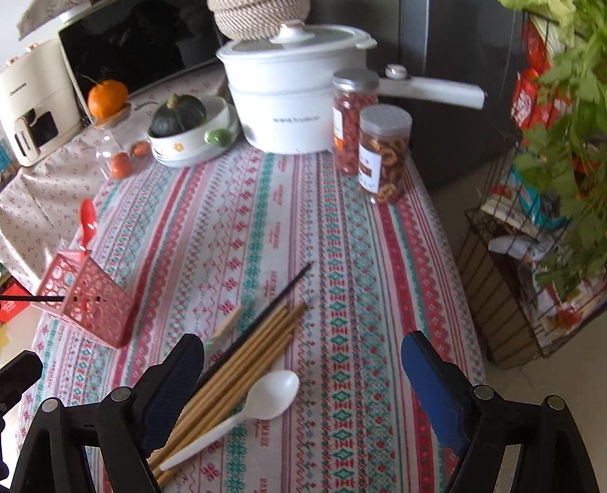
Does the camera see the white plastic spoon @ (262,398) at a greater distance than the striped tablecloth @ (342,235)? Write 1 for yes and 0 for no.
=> 0
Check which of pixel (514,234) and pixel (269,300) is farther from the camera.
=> pixel (514,234)
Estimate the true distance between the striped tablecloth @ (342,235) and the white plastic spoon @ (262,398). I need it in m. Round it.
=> 0.21
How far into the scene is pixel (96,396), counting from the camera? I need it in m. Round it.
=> 0.23
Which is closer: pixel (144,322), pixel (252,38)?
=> pixel (144,322)
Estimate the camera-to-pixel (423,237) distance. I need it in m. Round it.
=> 0.32
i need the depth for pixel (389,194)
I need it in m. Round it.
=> 0.35
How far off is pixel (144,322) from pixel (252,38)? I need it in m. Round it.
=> 0.46
